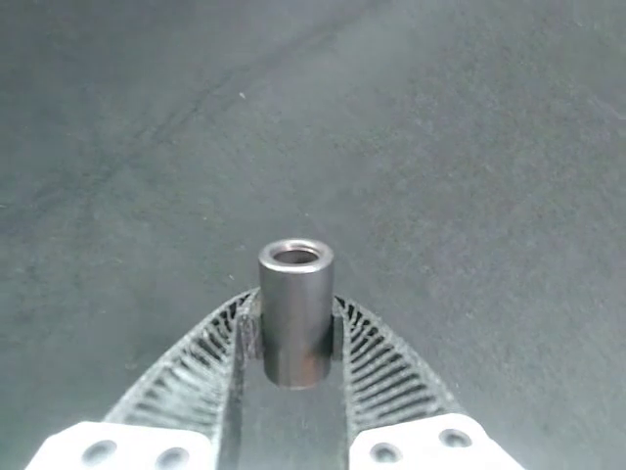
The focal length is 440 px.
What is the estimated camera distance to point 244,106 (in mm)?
246

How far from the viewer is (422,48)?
264 millimetres

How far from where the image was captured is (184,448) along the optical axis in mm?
74

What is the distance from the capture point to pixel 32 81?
0.810 feet

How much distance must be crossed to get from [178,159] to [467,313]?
6.48 inches

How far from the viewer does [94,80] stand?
248 mm

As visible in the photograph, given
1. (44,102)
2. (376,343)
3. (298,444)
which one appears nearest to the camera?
(376,343)

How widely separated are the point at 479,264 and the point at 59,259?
0.204m

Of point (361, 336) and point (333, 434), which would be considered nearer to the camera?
point (361, 336)

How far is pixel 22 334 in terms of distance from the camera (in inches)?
7.91

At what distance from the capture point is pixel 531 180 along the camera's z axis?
9.38 inches

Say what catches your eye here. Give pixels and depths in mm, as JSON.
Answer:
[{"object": "upright grey sleeve", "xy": [295, 295], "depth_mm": 113}]

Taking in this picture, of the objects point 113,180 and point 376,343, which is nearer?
point 376,343

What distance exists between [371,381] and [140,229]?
6.35 inches

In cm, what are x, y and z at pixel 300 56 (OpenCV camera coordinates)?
(-0.5, -10.0, 25.9)

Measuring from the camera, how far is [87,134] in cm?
23.6

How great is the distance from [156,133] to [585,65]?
0.251m

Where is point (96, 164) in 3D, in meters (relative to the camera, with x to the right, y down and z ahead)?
(-0.110, -0.034, 0.231)
